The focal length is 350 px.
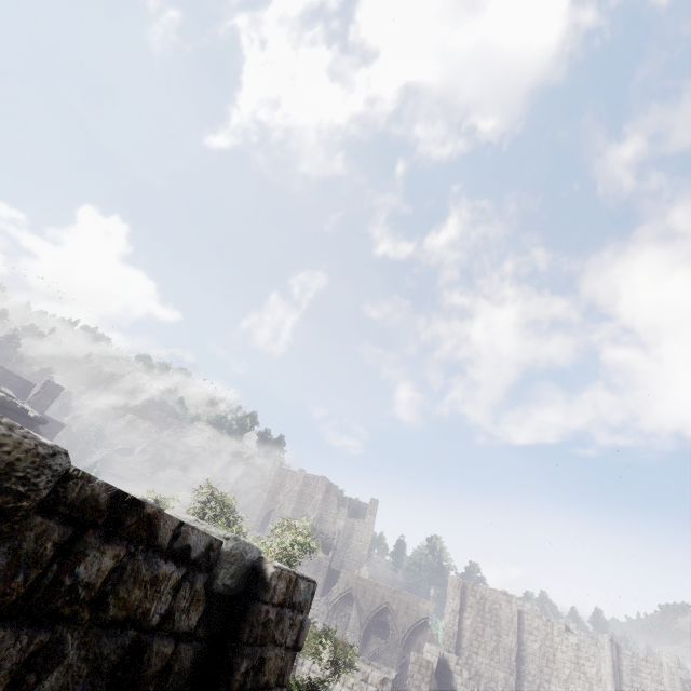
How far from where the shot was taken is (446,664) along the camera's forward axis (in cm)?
2459

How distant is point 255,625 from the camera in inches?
130

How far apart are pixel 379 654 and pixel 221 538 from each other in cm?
4162

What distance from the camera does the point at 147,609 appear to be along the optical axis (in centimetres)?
257

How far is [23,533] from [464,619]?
4261 centimetres

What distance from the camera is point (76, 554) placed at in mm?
2105

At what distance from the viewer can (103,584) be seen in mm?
2262

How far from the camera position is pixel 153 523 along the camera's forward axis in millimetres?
2594

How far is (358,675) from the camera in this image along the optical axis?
18047 millimetres

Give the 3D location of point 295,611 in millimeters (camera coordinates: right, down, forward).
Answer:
(-578, 3062, 3975)

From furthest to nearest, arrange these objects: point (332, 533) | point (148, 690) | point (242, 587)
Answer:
1. point (332, 533)
2. point (242, 587)
3. point (148, 690)

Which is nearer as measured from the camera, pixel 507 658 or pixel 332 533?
pixel 507 658

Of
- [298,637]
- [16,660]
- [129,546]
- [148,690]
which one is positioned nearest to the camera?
[16,660]

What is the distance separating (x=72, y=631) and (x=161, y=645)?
2.85 feet

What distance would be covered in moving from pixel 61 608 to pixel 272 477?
65.8 m

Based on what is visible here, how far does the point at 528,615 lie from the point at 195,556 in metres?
41.6

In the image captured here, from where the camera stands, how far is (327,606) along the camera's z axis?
3638cm

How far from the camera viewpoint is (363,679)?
58.7ft

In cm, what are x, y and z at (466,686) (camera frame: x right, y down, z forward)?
(829, 2325, 2358)

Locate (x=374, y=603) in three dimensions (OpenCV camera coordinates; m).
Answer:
(2.97, 26.74, 35.88)

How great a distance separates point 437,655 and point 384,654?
12370 millimetres

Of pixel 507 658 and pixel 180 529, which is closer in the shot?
pixel 180 529
